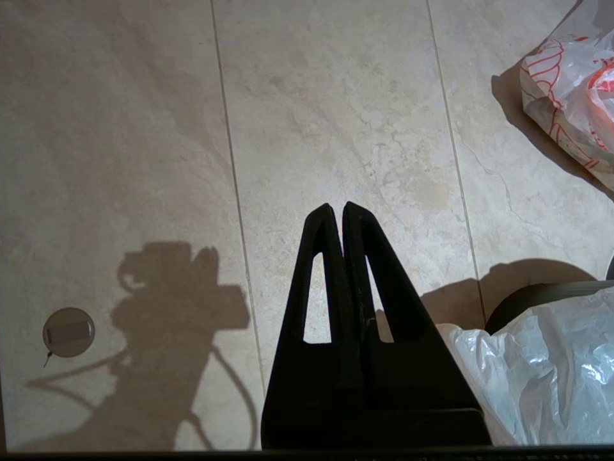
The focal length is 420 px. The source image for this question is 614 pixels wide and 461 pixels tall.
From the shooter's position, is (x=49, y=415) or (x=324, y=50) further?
(x=324, y=50)

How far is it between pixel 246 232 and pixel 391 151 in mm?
226

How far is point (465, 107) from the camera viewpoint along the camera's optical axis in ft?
1.952

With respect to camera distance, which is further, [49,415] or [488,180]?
[488,180]

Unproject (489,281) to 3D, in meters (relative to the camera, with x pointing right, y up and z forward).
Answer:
(0.243, -0.068, 0.561)

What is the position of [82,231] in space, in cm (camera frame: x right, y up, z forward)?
(-28.1, -0.1, 51.6)

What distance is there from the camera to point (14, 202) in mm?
509

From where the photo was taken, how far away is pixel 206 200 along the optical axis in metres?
0.541

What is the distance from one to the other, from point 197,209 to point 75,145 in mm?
175

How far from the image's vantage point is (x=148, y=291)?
0.518m

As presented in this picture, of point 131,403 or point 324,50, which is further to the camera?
point 324,50

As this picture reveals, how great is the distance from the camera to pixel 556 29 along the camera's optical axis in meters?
0.624

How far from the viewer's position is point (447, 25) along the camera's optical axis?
0.612 metres

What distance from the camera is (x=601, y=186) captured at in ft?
1.958

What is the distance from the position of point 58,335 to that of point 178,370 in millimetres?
150

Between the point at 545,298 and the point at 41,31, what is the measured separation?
0.738 meters

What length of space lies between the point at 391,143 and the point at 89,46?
1.389 feet

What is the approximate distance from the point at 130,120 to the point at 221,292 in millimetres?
254

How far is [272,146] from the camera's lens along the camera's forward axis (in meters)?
0.560

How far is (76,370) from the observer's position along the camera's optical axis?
0.496 meters

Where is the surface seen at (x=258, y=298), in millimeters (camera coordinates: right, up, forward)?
(-64, -86, 532)
